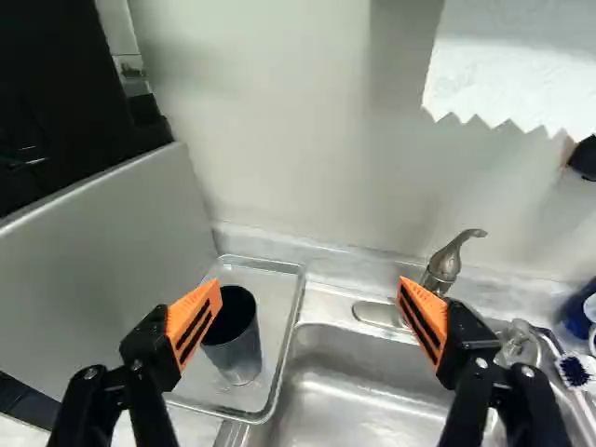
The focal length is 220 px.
Query: Estimate how far from the lens the tap at (446, 265) is. [cm] Tell me briefly.
Result: Looks like 36.7 cm.
Query: The tray at (282, 280) is how far from the camera (cm)? Tell me briefly.
Result: Close to 55.5 cm.
Query: I'm checking: the cup at (237, 345) further than 50 cm from the camera? Answer yes or no.
Result: no
Query: The surface at (108, 96) — depth (cm)? Tell me briefly.
Result: Its depth is about 26.5 cm.
Query: How far is the surface at (413, 54) from where the picture was taken (cm)? Tell me briefly.
Result: 30.6 cm, roughly.
Query: Please compute the straight-line distance between the tray at (282, 280) and the surface at (381, 35). [cm] Tell me briefly.
Result: Straight line: 49.3 cm.
Query: the depth at the surface at (381, 35) (cm)? Tell me briefly.
Result: Around 30.1 cm.
